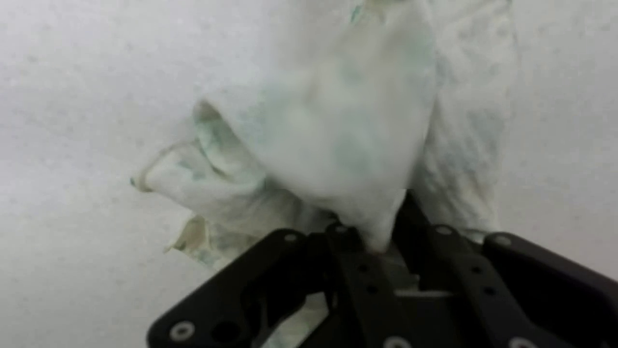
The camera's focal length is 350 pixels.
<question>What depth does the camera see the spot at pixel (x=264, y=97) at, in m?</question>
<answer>0.149 meters</answer>
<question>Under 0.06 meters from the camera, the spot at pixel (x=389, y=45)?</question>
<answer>no</answer>
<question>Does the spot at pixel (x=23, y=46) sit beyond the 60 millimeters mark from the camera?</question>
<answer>yes</answer>
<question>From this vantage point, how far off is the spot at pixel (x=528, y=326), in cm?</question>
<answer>7.4 centimeters</answer>
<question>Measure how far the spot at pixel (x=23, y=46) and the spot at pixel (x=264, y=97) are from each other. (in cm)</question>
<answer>9.6 centimeters</answer>
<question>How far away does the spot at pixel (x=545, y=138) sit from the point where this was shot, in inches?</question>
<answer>6.3 inches</answer>
